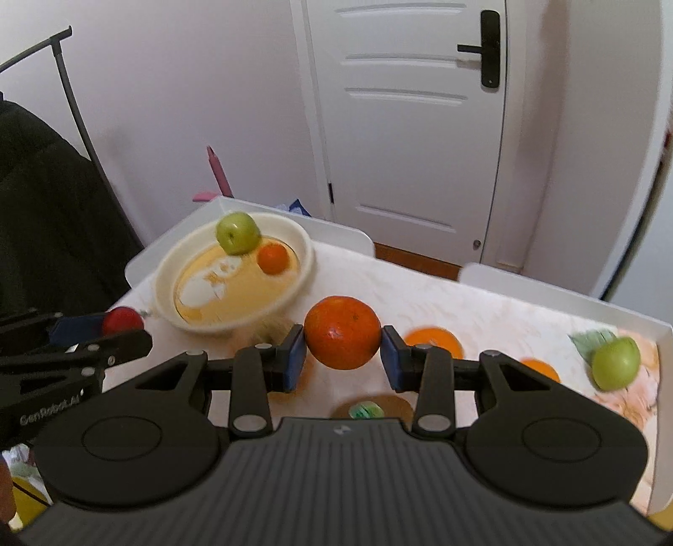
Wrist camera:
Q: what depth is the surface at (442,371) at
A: Estimated at 8.1cm.
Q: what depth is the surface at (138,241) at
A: Estimated at 58.9cm.
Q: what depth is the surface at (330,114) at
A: Estimated at 123.3cm.
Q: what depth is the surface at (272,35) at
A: Estimated at 94.5cm.
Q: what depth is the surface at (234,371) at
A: Estimated at 8.1cm.
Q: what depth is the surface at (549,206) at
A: Estimated at 80.0cm.
